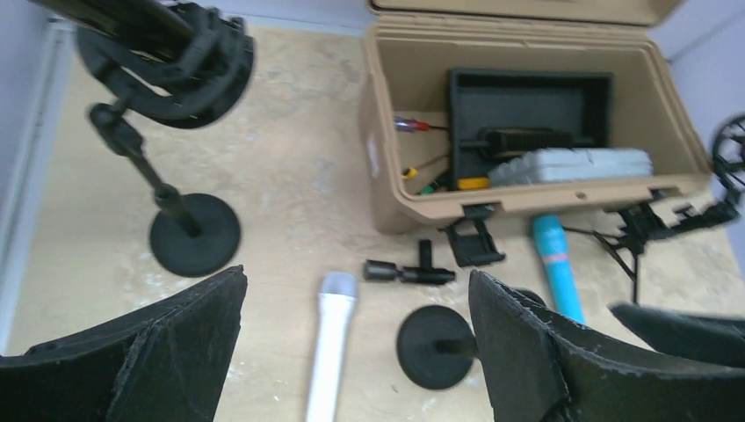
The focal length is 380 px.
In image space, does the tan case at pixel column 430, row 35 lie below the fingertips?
no
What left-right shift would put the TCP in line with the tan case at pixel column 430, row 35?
7.4 cm right
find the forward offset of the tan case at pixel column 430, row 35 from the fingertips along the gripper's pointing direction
38.8 cm
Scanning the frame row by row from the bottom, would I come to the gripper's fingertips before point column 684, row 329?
no
